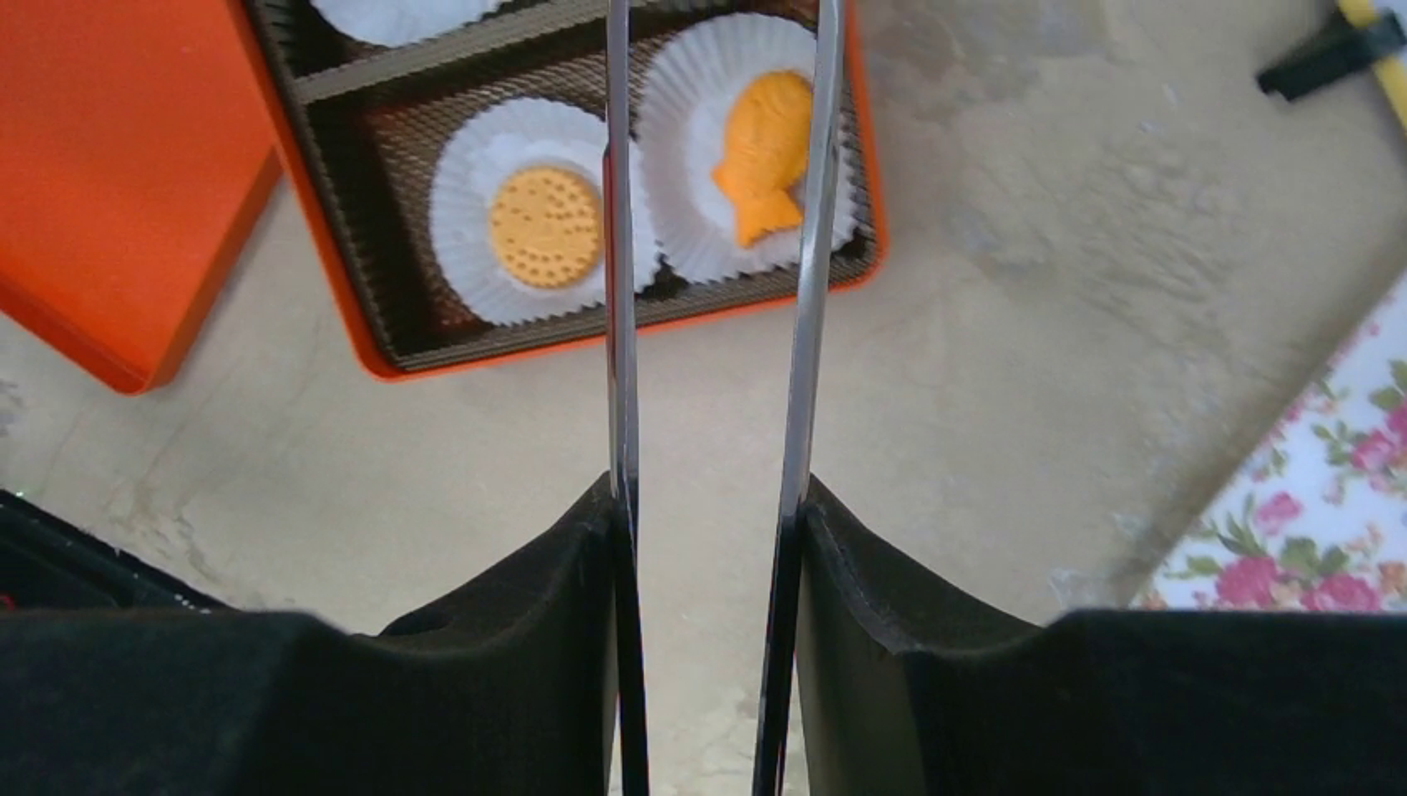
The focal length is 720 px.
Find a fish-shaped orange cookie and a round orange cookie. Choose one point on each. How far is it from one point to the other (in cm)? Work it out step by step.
Fish-shaped orange cookie: pixel (759, 169), depth ~ 26.5 cm
Round orange cookie: pixel (545, 211), depth ~ 28.5 cm
Offset across the image ~ 8.4 cm
Depth offset = 28.5 - 26.5 = 2.0 cm
Total distance = sqrt(offset across the image**2 + depth offset**2) = sqrt(8.4**2 + 2.0**2) = 8.6 cm
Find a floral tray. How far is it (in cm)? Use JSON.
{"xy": [1291, 546], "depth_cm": 30.3}
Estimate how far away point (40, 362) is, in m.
0.355
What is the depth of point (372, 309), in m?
0.275
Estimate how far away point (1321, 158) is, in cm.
25.8
